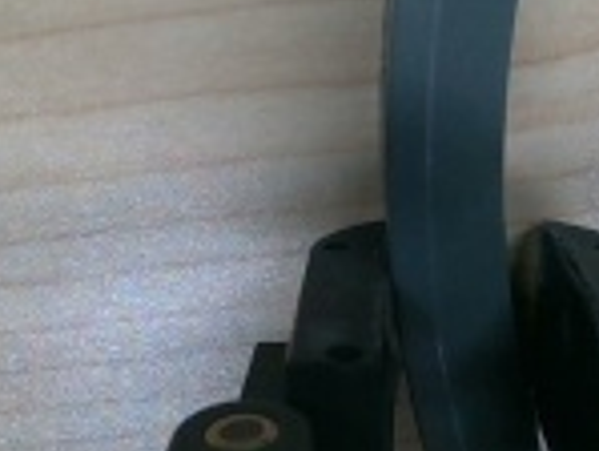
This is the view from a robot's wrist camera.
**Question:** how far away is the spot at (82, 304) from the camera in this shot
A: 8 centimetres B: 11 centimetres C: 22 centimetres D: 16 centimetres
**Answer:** B

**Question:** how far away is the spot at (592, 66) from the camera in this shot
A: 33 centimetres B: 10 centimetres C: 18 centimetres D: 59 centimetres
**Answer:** B

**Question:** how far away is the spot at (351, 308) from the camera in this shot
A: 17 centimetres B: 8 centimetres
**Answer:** B

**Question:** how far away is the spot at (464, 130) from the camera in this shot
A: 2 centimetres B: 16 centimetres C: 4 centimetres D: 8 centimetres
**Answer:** D

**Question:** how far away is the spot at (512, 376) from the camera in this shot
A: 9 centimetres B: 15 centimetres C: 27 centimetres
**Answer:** A

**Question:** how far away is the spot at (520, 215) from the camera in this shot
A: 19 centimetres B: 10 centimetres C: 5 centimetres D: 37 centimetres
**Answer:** B

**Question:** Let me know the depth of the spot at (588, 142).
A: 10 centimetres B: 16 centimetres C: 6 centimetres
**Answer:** A

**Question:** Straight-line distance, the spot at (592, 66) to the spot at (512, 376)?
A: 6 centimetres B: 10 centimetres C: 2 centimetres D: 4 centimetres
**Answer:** D

